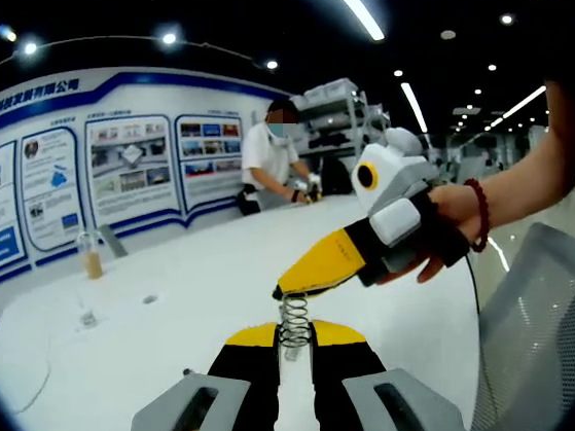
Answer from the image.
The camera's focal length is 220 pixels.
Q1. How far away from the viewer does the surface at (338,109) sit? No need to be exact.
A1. 2.51 m

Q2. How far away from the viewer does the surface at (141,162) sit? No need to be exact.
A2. 1.77 m

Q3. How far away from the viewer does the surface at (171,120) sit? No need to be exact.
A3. 1.97 m

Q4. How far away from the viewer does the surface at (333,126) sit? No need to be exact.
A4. 3.65 m

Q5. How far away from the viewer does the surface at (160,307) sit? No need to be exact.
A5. 0.38 m

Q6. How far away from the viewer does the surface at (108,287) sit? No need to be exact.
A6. 0.48 m

